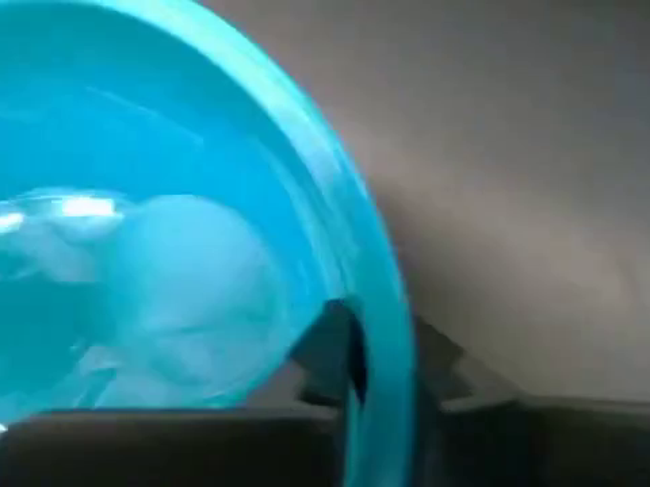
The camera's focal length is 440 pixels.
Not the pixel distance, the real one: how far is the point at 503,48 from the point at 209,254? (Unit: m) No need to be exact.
0.13 m

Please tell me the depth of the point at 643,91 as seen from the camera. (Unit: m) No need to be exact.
0.17 m

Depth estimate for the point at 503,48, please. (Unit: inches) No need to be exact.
6 in

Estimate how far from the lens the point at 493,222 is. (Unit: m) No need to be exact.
0.17 m

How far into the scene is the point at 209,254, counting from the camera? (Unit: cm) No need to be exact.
14 cm

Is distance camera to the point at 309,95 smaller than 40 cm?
Yep

